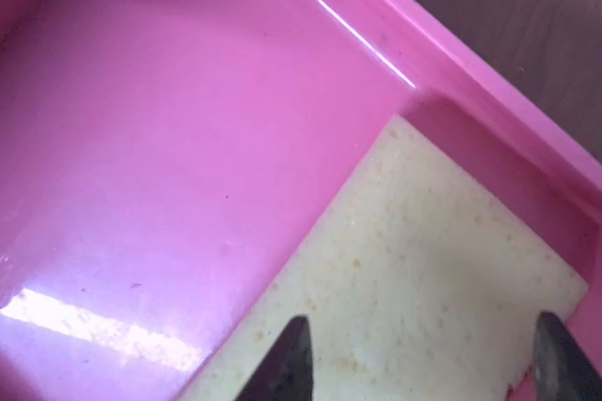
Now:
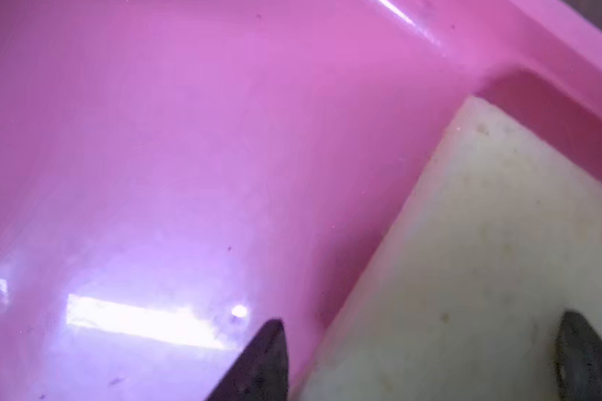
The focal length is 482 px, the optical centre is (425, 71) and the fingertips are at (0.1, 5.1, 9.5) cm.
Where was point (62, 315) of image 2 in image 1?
[105, 233]
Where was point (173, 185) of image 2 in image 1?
[193, 147]
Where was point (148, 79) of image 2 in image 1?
[177, 71]
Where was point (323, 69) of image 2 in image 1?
[306, 78]
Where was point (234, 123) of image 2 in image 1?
[235, 110]
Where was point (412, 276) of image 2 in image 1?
[337, 231]
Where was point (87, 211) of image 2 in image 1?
[132, 159]
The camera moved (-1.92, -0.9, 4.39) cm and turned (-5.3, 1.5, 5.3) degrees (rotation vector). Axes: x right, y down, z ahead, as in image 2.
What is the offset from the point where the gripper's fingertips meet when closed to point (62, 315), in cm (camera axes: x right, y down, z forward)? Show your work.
Match in image 1: (105, 233)
Lens distortion: small
With the camera's turn undone = (105, 233) rotated by (5.3, -1.5, -5.3) degrees = (110, 216)
Parallax in y = 216 - 315 = -99 px
Pixels from centre = 216 - 71 = 145 px
Depth = (focal length · move down - pixels from centre · move ahead) / parallax = (482 · (-0.9) - 145 · 4.39) / (-99) = (-433.8 - 636.55) / (-99) = -1070.35 / (-99) = 10.8 cm
Right of the camera ≈ -8.1 cm
Down from the camera ≈ 5.1 cm
Offset = (right, down, depth) - fingertips = (-8.1, 5.1, 10.8) - (0.1, 5.1, 9.5) = (-8.2, 0.0, 1.3) cm
Would the fingertips close on that exact spot? no
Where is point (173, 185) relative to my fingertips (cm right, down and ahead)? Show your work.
Match in image 1: (193, 147)
Lens distortion: small
With the camera's turn undone = (193, 147) rotated by (5.3, -1.5, -5.3) degrees = (186, 124)
Parallax in y = 124 - 185 = -61 px
Pixels from centre = 124 - 71 = 53 px
Depth = (focal length · move down - pixels from centre · move ahead) / parallax = (482 · (-0.9) - 53 · 4.39) / (-61) = (-433.8 - 232.67) / (-61) = -666.47 / (-61) = 10.9 cm
Right of the camera ≈ -5.7 cm
Down from the camera ≈ 2.4 cm
Offset = (right, down, depth) - fingertips = (-5.7, 2.4, 10.9) - (0.1, 5.1, 9.5) = (-5.8, -2.7, 1.4) cm
Would the fingertips close on that exact spot? no
